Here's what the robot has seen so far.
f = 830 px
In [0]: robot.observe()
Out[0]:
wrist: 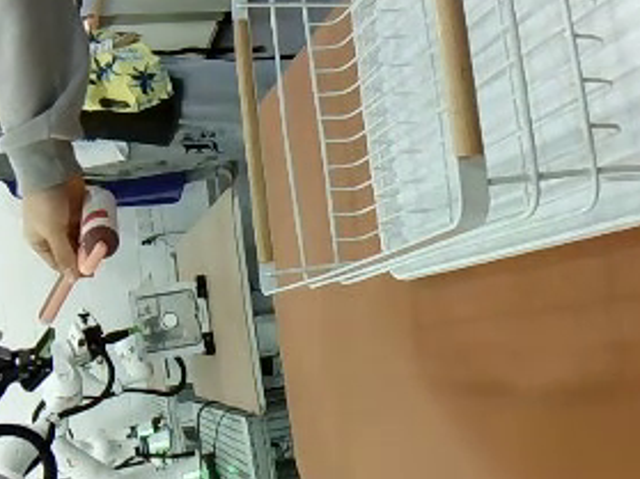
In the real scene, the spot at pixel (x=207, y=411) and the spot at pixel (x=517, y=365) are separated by 1969mm, point to point.
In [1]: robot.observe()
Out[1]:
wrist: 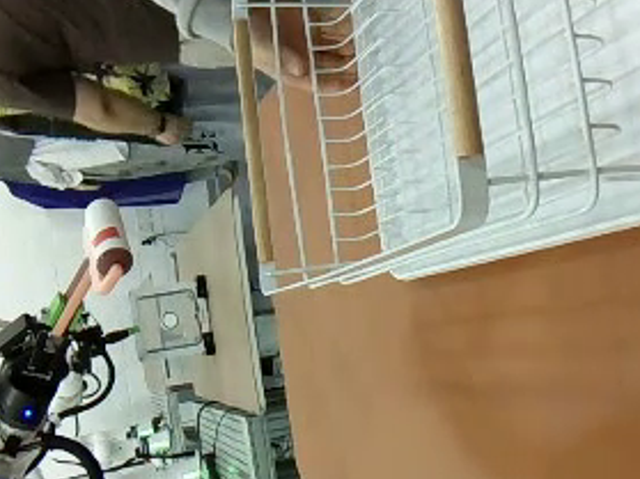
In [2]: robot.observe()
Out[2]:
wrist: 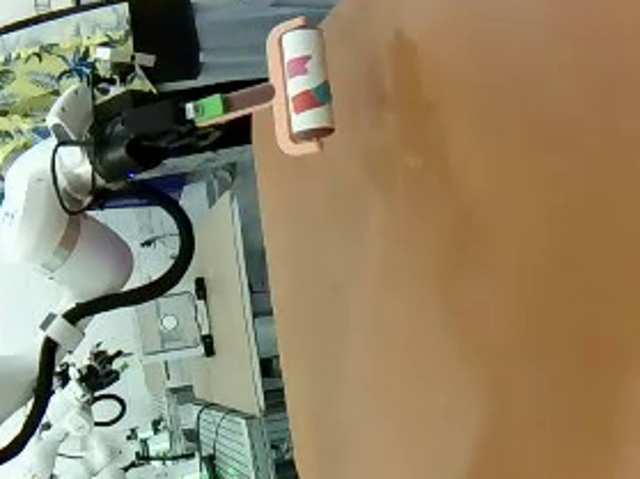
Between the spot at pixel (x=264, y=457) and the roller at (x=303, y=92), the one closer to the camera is the roller at (x=303, y=92).
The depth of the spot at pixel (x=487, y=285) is 674mm.
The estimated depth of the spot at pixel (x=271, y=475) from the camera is 1940mm.
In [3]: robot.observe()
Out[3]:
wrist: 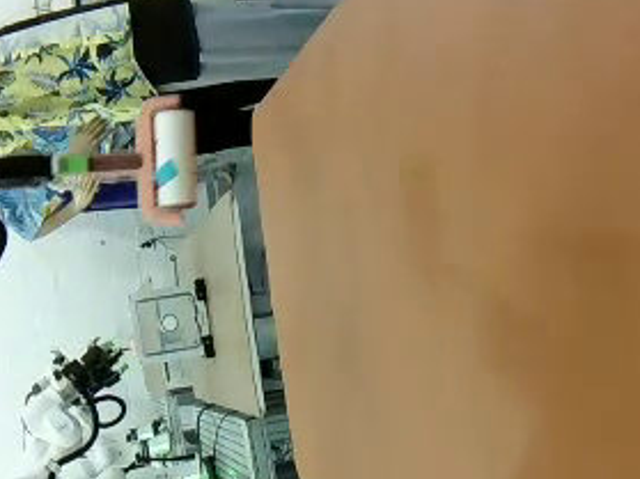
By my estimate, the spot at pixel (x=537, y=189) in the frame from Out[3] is 591mm from the camera.
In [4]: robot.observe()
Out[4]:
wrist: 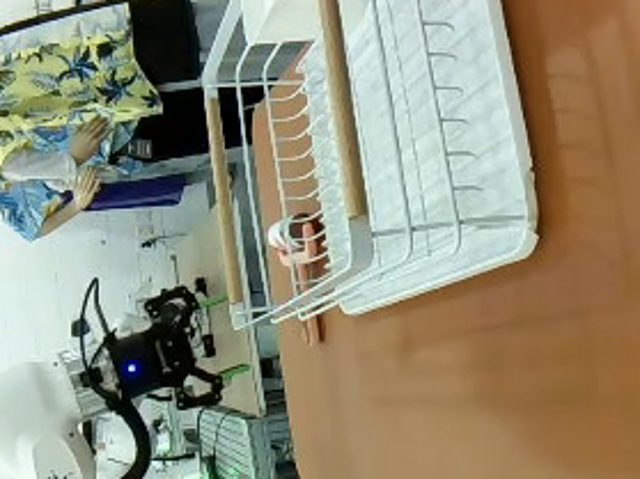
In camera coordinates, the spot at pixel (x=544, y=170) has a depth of 581mm.
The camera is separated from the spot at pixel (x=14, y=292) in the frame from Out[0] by 3845mm.
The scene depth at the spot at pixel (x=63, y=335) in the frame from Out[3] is 3886mm.
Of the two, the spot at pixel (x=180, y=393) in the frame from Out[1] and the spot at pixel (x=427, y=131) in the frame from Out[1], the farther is the spot at pixel (x=180, y=393) in the frame from Out[1].
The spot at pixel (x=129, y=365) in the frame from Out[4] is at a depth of 963mm.
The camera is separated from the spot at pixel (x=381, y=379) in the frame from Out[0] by 922mm.
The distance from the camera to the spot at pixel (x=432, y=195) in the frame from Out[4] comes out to 723mm.
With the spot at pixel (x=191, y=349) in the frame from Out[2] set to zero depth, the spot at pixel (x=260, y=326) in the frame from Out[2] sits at -686mm.
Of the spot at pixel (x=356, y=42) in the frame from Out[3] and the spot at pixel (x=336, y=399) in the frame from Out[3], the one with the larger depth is the spot at pixel (x=336, y=399) in the frame from Out[3].
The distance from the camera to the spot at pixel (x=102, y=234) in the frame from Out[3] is 4039mm.
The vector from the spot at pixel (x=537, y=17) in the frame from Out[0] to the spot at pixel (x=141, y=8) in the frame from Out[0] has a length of 3773mm.
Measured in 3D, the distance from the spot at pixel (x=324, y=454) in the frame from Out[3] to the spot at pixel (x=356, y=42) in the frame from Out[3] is 584mm.
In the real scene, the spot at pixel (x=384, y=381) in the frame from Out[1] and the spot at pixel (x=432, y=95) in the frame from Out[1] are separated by 361mm, point to point.
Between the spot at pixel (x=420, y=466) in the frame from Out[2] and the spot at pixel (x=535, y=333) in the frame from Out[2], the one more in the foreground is the spot at pixel (x=535, y=333) in the frame from Out[2].
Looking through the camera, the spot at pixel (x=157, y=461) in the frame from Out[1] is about 3176mm away.
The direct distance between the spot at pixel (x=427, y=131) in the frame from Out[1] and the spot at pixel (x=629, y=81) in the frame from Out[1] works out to 267mm.
